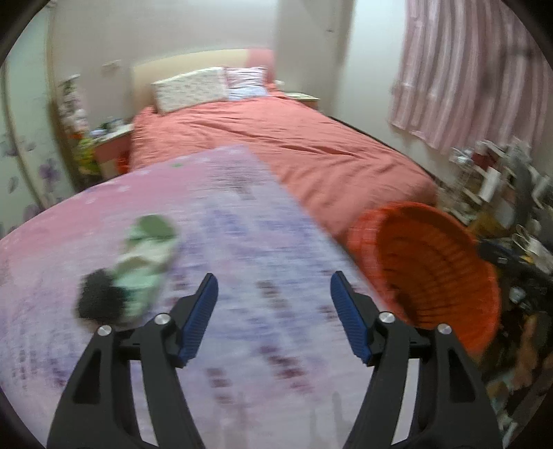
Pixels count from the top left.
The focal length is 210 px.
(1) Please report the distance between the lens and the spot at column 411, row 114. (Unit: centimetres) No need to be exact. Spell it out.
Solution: One hundred seventy-four centimetres.
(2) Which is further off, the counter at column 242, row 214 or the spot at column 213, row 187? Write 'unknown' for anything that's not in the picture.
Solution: The spot at column 213, row 187.
